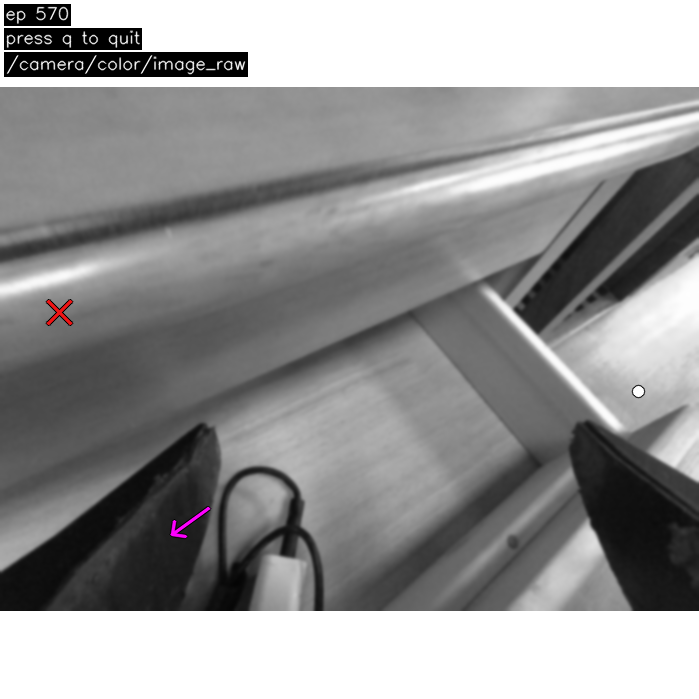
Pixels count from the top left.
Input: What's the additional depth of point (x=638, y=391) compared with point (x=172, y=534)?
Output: About 766 mm
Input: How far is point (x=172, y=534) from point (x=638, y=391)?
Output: About 973 mm
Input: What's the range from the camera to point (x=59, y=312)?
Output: About 75 mm
